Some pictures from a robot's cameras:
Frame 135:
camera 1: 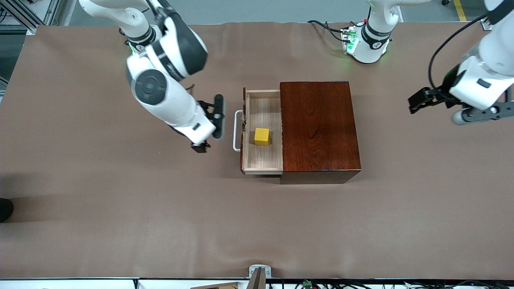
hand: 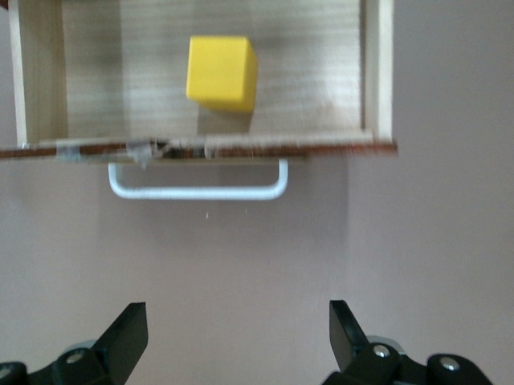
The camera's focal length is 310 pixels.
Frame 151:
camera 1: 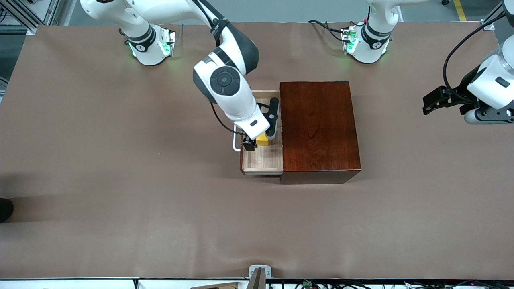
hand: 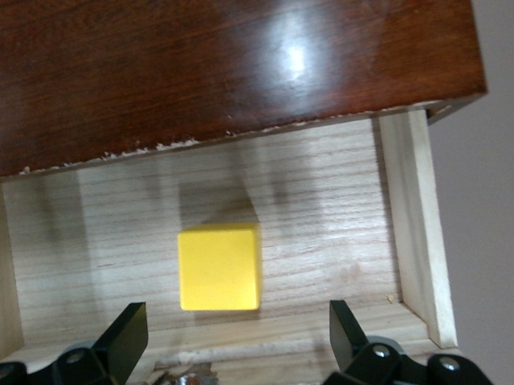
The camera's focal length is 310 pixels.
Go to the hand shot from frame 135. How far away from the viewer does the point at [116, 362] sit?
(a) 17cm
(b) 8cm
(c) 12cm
(c) 12cm
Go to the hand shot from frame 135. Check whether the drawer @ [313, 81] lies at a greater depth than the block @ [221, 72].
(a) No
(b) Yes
(b) Yes
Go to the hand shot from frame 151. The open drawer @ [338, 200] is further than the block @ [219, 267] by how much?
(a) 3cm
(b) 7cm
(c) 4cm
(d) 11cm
(c) 4cm
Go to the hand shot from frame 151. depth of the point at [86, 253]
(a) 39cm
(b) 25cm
(b) 25cm
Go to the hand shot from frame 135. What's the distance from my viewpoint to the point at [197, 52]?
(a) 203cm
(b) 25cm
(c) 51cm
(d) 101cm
(b) 25cm
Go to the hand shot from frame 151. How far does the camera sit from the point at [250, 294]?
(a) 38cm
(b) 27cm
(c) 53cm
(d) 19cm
(d) 19cm
